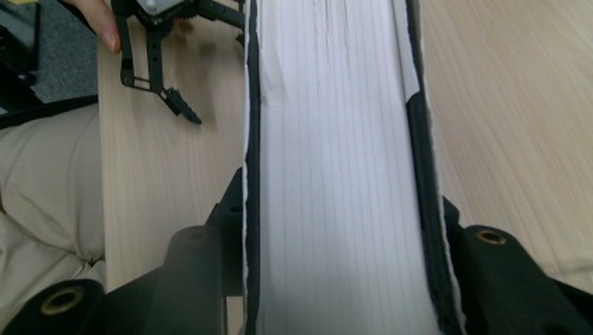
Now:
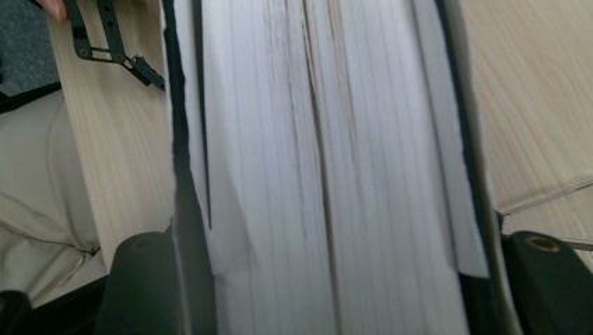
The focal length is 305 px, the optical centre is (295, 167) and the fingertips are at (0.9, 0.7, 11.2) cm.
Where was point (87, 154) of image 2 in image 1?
[109, 170]
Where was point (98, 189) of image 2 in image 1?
[113, 203]
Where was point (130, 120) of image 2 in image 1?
[155, 144]
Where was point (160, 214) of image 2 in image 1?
[167, 231]
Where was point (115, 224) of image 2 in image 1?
[123, 236]
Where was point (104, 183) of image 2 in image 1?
[120, 199]
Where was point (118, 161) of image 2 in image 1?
[137, 180]
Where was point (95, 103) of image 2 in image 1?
[126, 126]
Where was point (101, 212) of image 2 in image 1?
[112, 227]
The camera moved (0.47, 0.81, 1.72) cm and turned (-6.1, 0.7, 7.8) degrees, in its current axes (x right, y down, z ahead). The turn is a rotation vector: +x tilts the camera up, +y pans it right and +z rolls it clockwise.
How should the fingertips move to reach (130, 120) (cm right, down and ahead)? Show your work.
Match in image 1: (155, 144)
Lens distortion: small
Without the rotation = (155, 144) rotated by (6.1, -0.7, -7.8) degrees = (145, 131)
Parallax in x = 145 - 130 = 15 px
Pixels from centre = 145 - 295 = -150 px
Depth = (focal length * move right - pixels from centre * move ahead) / parallax = (305 * 0.47 - (-150) * 1.72) / 15 = (143.35 - (-258)) / 15 = 401.35 / 15 = 26.8 cm
Right of the camera: about -14.7 cm
Down from the camera: about -4.1 cm
From the fingertips = (right, down, depth) - fingertips = (-14.7, -4.1, 26.8) - (0.9, 0.7, 11.2) = (-15.6, -4.8, 15.6) cm
Between the fingers? no
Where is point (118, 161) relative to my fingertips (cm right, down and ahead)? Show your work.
Match in image 1: (137, 180)
Lens distortion: small
Without the rotation = (137, 180) rotated by (6.1, -0.7, -7.8) degrees = (134, 169)
Parallax in x = 134 - 118 = 16 px
Pixels from centre = 134 - 295 = -161 px
Depth = (focal length * move right - pixels from centre * move ahead) / parallax = (305 * 0.47 - (-161) * 1.72) / 16 = (143.35 - (-276.92)) / 16 = 420.27 / 16 = 26.3 cm
Right of the camera: about -15.5 cm
Down from the camera: about -0.5 cm
From the fingertips = (right, down, depth) - fingertips = (-15.5, -0.5, 26.3) - (0.9, 0.7, 11.2) = (-16.4, -1.2, 15.1) cm
Between the fingers? no
